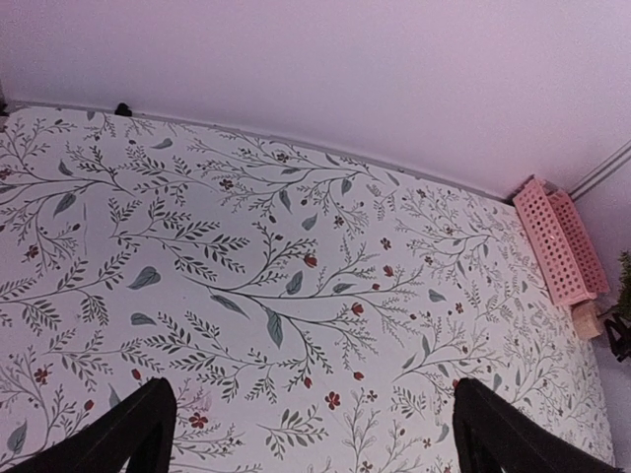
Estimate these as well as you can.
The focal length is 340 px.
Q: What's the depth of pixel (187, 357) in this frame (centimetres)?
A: 26.2 cm
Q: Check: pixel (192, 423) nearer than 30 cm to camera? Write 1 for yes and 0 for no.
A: 1
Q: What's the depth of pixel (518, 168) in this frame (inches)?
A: 23.9 in
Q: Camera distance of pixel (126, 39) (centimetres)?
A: 29.3 cm
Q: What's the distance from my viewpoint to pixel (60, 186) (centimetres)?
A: 27.8 cm
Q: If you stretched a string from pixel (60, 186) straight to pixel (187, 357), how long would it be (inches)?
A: 8.6 in
